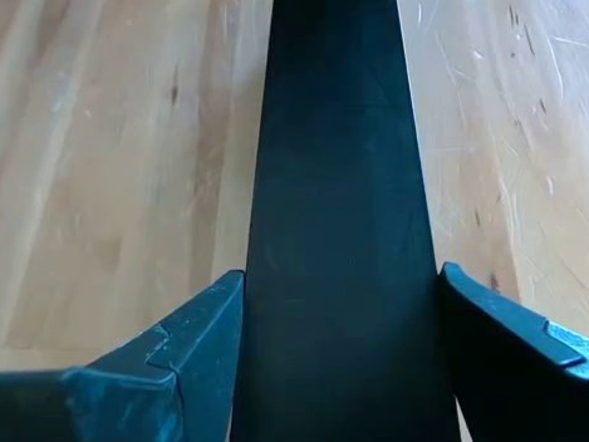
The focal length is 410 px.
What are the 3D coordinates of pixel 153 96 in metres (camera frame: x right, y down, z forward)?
(-0.076, -0.067, 0.221)

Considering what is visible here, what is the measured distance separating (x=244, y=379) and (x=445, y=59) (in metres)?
0.197

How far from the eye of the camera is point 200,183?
19.7 cm

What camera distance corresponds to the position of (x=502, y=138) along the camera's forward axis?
0.633ft

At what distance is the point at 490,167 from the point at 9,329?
227mm

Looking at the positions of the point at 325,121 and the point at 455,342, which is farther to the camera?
the point at 325,121

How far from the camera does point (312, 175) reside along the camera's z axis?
11.4cm

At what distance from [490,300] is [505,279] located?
0.097m

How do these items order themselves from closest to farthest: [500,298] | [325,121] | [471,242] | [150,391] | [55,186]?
[150,391], [500,298], [325,121], [471,242], [55,186]

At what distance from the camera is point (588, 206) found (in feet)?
0.577

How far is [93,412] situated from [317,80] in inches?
4.55

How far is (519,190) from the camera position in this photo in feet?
0.596

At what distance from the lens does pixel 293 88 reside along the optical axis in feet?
0.428

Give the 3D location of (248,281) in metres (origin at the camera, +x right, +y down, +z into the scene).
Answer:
(-0.011, 0.015, 0.100)

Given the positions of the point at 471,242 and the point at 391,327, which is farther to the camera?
the point at 471,242

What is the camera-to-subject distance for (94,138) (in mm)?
214

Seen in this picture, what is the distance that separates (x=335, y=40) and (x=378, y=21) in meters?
0.019

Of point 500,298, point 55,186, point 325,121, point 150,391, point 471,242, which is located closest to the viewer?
point 150,391

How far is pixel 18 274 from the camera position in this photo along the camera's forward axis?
0.188 m

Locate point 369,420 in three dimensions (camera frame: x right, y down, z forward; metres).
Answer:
(0.016, 0.041, 0.084)

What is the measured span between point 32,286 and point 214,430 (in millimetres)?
151

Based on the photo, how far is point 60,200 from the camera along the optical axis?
0.201 m

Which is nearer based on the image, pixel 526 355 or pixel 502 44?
pixel 526 355
